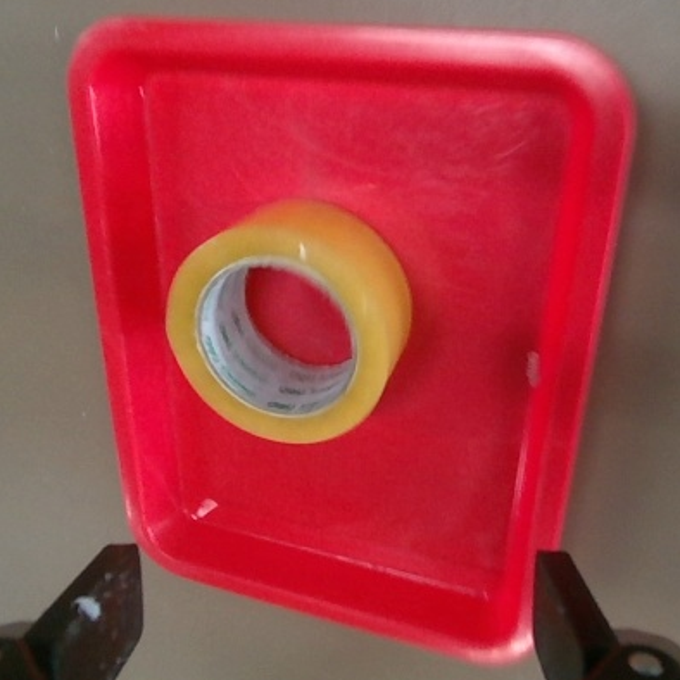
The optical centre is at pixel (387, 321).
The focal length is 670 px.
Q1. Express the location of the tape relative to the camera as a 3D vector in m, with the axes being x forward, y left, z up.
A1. (0.318, 0.003, 0.013)

